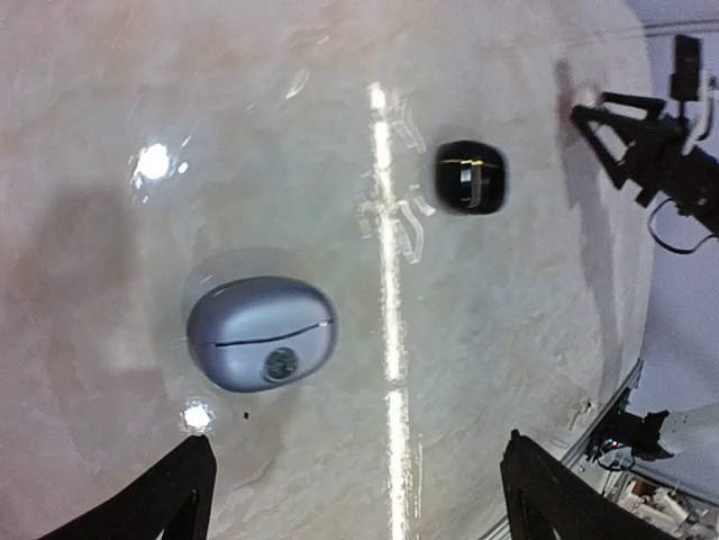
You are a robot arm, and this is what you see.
Operator: Farther one, point 404,413 or point 447,489?
Robot: point 447,489
Operator: Can you tell me whether point 306,297 or point 593,376 is closer to the camera?
Robot: point 306,297
Operator: Tell me how far into the scene point 291,501 sits, measured from the camera.
Robot: 8 in
Operator: How much extra distance from the camera does point 531,164 have compared with point 476,156?
Robot: 3 in
